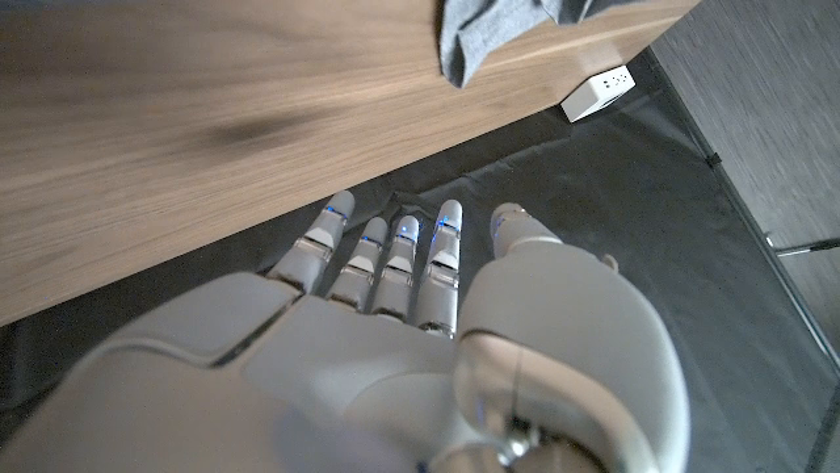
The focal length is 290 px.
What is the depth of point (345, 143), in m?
0.280
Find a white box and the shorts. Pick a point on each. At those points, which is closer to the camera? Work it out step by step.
White box: at (600, 90), depth ≈ 53.9 cm
Shorts: at (505, 26), depth ≈ 22.6 cm
Compare the depths: 22.6 < 53.9
Closer to the camera: shorts
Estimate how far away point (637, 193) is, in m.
0.595
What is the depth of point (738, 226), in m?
0.682
